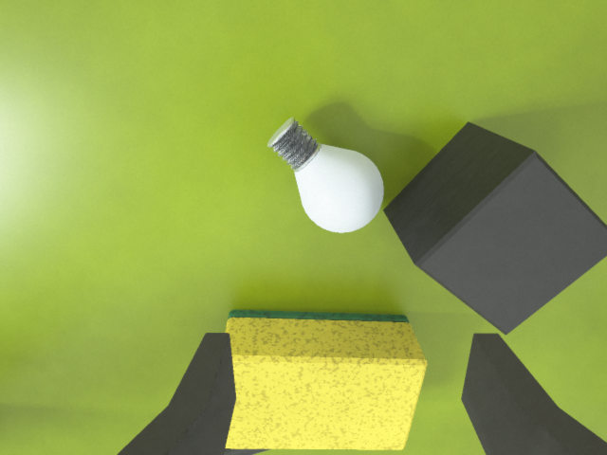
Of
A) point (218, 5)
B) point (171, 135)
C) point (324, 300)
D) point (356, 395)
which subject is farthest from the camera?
point (324, 300)

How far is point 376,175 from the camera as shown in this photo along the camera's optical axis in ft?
0.549

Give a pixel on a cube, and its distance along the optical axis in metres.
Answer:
(496, 227), 0.146 metres

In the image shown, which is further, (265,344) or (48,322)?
(48,322)

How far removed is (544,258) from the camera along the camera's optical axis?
0.502 ft

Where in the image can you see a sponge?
[322,380]

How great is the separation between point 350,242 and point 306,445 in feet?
0.387

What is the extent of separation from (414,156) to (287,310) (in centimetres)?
11.1

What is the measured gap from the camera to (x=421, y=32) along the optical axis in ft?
0.557

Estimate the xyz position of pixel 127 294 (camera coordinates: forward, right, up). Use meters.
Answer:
(0.221, -0.099, -0.038)

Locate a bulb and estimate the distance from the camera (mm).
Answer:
[330,179], 162 mm

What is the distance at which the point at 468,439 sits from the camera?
286mm

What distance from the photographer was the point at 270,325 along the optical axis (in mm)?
216

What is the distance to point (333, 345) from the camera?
205 millimetres

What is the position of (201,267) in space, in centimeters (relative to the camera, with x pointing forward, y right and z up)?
(21.5, -5.6, -2.2)

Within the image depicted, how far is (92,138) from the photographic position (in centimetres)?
18.3

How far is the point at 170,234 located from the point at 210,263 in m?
0.026

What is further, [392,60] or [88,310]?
[88,310]

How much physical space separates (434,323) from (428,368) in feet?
0.119

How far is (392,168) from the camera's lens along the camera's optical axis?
195 mm
